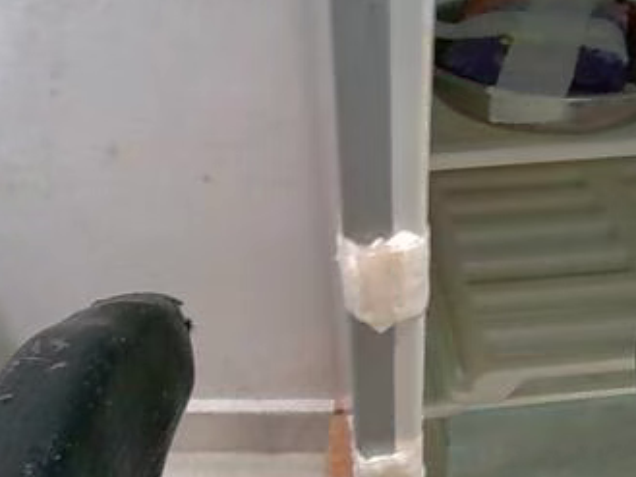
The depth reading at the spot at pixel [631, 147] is 39.0 cm.
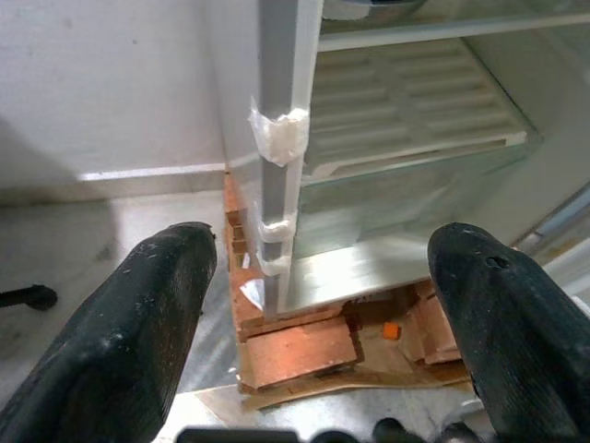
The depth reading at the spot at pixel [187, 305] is 8.1 cm.
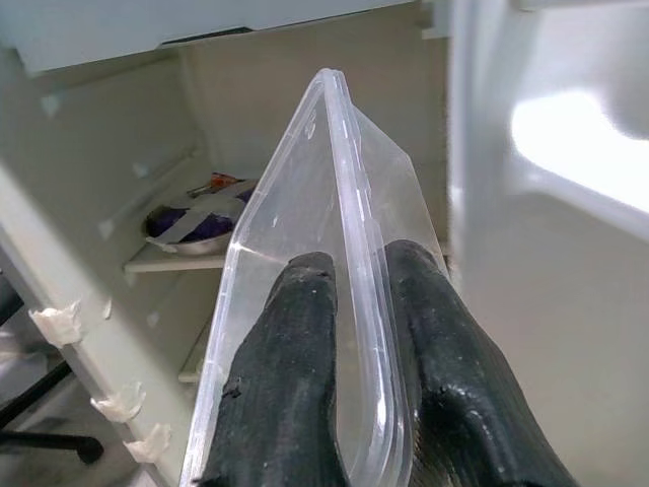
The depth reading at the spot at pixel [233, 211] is 44.7 cm.
